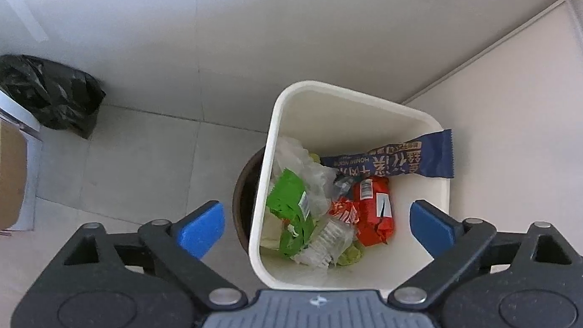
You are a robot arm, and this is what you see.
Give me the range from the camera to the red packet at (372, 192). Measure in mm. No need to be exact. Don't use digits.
Three hundred eighty-two millimetres
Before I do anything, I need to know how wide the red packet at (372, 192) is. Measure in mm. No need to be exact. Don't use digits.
Forty-one millimetres
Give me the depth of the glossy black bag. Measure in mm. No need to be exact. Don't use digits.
Four hundred seven millimetres
